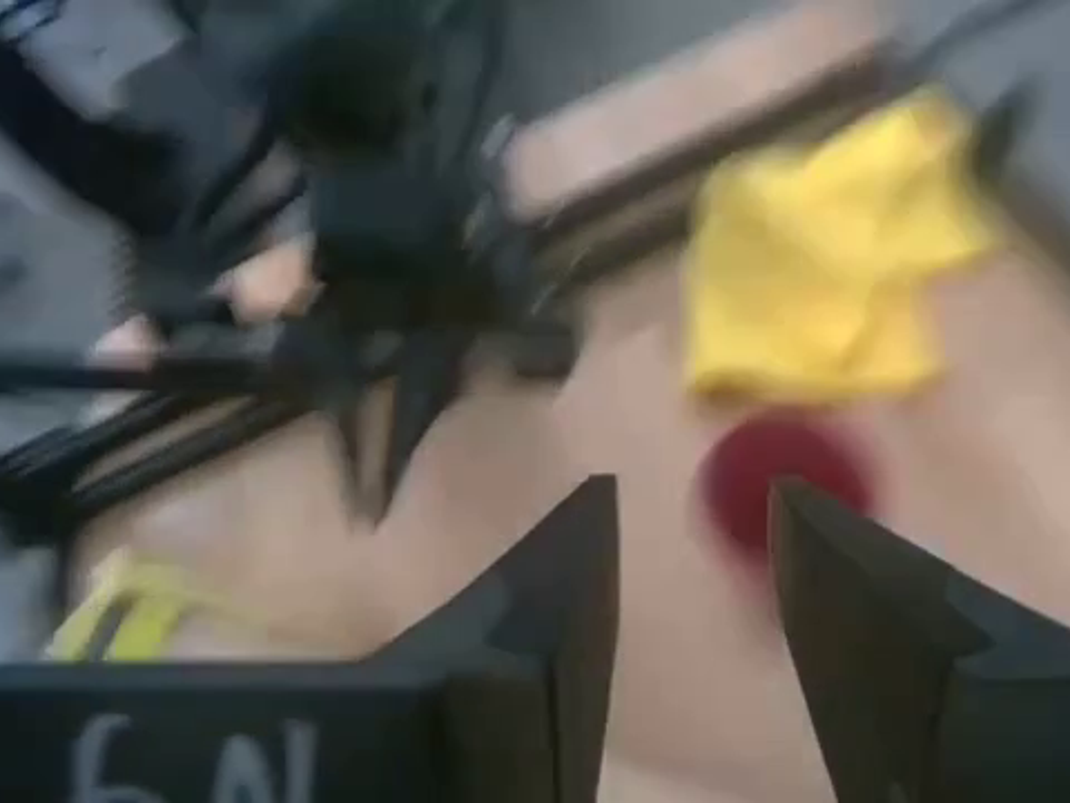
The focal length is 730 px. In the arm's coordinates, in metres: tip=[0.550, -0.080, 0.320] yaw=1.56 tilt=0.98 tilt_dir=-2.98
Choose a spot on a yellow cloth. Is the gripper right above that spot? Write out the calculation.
Yellow cloth: at (843, 219)
Spot straight below the gripper: (793, 781)
Offset right in the image ≈ 0.077 m
Offset up in the image ≈ 0.331 m
Image right, in the arm's axes = (cos(yaw), sin(yaw)) = (cos(1.56), sin(1.56)) = (0.011, 1.000)
Image up, in the arm's axes = (-sin(yaw), cos(yaw)) = (-1.000, 0.011)
Move = offset right × image right + offset up × image up = 0.077 × (0.011, 1.000) + 0.331 × (-1.000, 0.011) = (-0.330, 0.081) m
Goal = tip + move = (0.550, -0.080) + (-0.330, 0.081) = (0.220, 0.001) m
Length of the move = √((-0.330)² + 0.081²) = 0.340 m
Lined up (within 0.02 m)? 0.340 ≥ 0.02, so no
